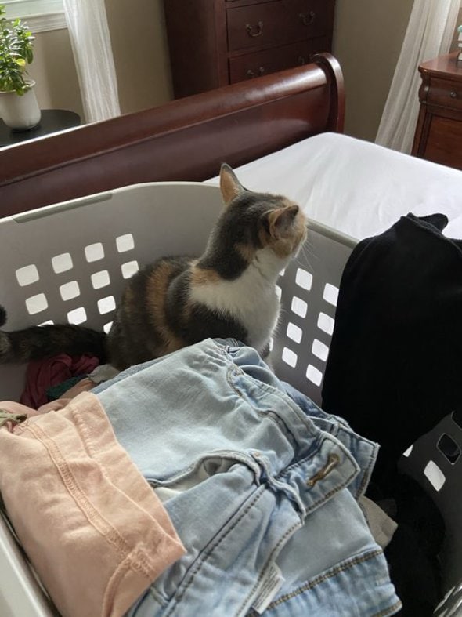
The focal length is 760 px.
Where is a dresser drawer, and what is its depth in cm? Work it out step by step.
Position in the image: (274, 59)
Endpoints: (229, 73), (327, 43)
Apparent size = √((327 - 229)² + (73 - 43)²) = 102 px
Actual size ≈ 65.0 cm
Distance = focal length · actual size / apparent size = 760 · 65.0 / 102 = 484.3 cm
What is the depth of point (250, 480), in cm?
157.8
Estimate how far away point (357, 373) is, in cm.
197.7
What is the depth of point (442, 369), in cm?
178.1
